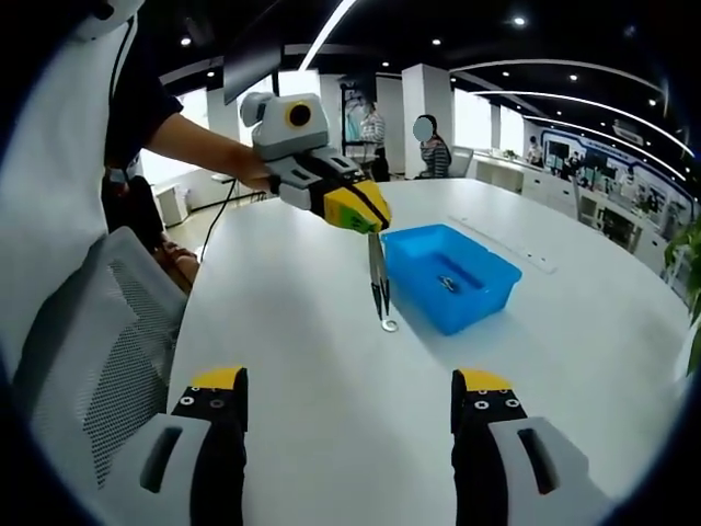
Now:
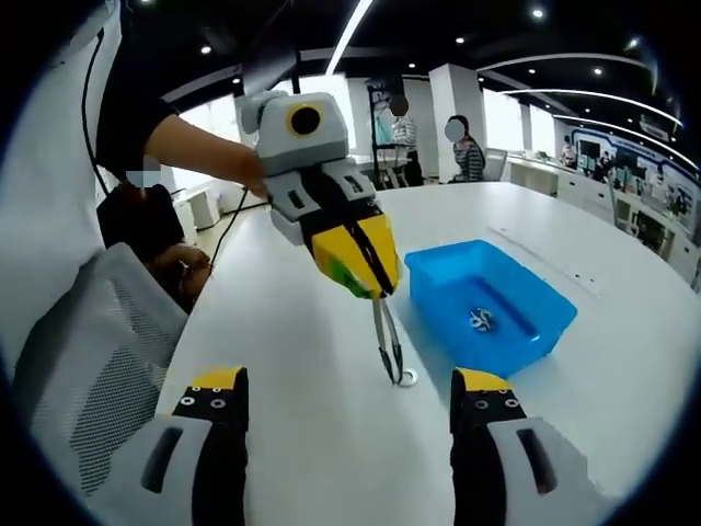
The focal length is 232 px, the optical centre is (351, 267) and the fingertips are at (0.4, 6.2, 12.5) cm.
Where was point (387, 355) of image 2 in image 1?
[378, 289]
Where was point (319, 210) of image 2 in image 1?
[321, 180]
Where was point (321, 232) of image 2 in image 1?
[330, 192]
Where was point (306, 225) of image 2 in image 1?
[314, 190]
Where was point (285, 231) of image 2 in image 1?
[293, 200]
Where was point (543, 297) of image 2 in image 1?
[493, 265]
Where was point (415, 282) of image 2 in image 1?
[390, 255]
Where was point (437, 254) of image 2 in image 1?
[407, 235]
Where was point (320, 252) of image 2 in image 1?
[331, 206]
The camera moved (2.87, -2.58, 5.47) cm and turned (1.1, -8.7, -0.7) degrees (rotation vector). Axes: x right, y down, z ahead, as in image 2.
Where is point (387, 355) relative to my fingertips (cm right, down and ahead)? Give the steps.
Match in image 1: (378, 289)
Lens distortion: too large to triangulate
Estimated depth ≈ 16.0 cm
Right of the camera ≈ 2.6 cm
Down from the camera ≈ 6.4 cm
Offset = (right, down, depth) − fingertips = (2.6, 6.4, 16.0) − (0.4, 6.2, 12.5) = (2.2, 0.2, 3.5) cm
If I closed now, would that point be between the fingertips? no
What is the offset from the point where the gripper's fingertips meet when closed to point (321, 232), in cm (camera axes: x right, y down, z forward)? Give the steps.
Match in image 1: (330, 192)
Lens distortion: small
With the camera's turn undone = (330, 192) rotated by (-1.1, 8.7, 0.7) degrees = (366, 197)
Shift in x = 366 − 321 = 45 px
Pixels from centre = 366 − 351 = 15 px
Depth = (focal length × move right − pixels from centre × move ahead) ÷ shift = (232 × 2.87 − 15 × 5.47) ÷ 45 = (665.84 − 82.05) ÷ 45 = 583.79 ÷ 45 = 13.0 cm
Right of the camera = (x − centre x) × depth ÷ focal length = (321 − 351) × 13.0 ÷ 232 = -1.7 cm
Down from the camera = (y − centre y) × depth ÷ focal length = (232 − 267) × 13.0 ÷ 232 = -2.0 cm
Offset = (right, down, depth) − fingertips = (-1.7, -2.0, 13.0) − (0.4, 6.2, 12.5) = (-2.1, -8.2, 0.5) cm
If I closed now, would that point be between the fingertips? no
